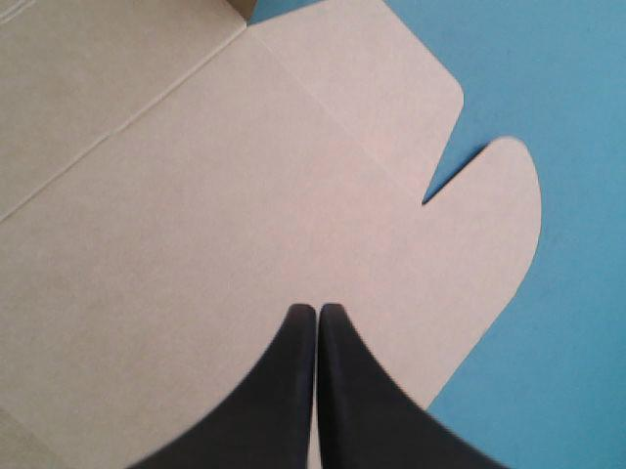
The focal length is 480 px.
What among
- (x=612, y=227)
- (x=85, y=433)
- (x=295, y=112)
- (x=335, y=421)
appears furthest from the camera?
(x=612, y=227)

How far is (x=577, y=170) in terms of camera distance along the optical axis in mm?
396

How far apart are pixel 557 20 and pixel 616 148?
4.67 inches

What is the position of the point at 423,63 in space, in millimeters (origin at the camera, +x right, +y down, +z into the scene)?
(85, -114, 372)

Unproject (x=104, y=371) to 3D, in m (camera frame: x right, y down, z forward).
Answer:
(-0.123, 0.095, 0.290)

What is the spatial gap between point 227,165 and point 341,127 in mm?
88

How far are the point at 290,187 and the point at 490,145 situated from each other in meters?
0.163

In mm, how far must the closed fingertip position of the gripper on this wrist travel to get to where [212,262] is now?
202

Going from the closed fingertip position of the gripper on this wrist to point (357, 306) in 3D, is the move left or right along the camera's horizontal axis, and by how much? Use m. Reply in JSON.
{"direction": "right", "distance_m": 0.030}

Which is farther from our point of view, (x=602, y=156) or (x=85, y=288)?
(x=602, y=156)

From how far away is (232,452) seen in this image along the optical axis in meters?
0.062

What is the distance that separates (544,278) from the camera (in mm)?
375

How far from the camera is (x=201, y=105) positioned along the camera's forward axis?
0.326 metres

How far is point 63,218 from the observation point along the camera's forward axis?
29.5 centimetres

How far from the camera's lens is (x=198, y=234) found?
0.314 metres

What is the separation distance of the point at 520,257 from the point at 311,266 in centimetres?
16.5

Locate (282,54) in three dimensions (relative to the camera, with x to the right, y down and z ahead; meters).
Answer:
(-0.021, -0.113, 0.345)

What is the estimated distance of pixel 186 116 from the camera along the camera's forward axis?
1.057 feet

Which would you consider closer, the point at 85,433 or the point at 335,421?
the point at 335,421

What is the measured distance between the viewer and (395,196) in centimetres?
35.3

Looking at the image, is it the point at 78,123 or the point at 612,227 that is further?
the point at 612,227

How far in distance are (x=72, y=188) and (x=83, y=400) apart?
0.414 feet

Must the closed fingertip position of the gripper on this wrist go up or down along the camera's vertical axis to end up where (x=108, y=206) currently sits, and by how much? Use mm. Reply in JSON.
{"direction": "up", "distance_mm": 35}

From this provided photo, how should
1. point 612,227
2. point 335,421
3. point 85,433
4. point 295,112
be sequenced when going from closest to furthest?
point 335,421, point 85,433, point 295,112, point 612,227

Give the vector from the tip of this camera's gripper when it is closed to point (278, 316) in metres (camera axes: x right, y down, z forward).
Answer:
(-0.023, 0.037, 0.198)

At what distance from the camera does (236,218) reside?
322 millimetres
